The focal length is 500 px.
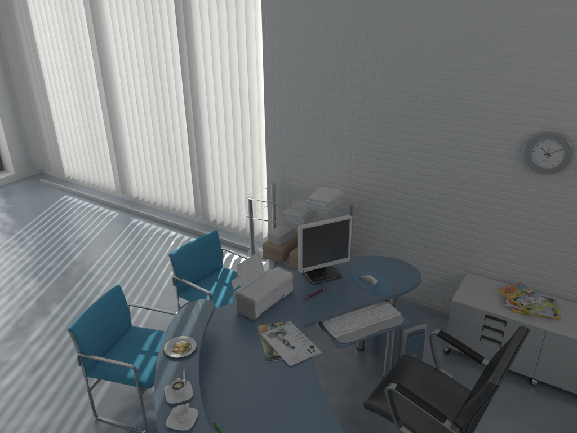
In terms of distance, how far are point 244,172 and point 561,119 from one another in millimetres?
2742

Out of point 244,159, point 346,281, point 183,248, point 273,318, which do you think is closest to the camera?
point 273,318

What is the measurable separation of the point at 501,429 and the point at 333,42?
291 cm

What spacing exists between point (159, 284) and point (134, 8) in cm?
270

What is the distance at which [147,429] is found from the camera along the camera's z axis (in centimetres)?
314

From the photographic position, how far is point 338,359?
369 cm

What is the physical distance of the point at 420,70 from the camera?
3.52 meters

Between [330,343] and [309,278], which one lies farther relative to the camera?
[330,343]

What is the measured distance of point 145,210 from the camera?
604 cm

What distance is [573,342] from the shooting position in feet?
10.4

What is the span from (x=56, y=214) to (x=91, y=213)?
0.41m

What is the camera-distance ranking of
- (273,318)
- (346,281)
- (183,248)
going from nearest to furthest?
(273,318) < (346,281) < (183,248)

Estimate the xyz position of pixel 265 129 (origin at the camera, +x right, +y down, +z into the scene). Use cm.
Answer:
(-20, -77, 447)

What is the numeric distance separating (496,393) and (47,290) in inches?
150

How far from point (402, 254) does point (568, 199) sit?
1.32 m

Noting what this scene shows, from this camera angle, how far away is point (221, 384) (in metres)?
2.45

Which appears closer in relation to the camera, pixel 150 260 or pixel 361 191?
pixel 361 191

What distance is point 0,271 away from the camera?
15.8 ft

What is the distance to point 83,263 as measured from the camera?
16.3 ft

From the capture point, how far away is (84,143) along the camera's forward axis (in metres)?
6.15

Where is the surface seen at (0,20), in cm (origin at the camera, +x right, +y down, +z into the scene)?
(-353, -241, 613)

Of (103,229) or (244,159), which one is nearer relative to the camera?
(244,159)

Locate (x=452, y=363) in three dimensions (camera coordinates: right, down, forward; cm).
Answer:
(120, 107, 364)
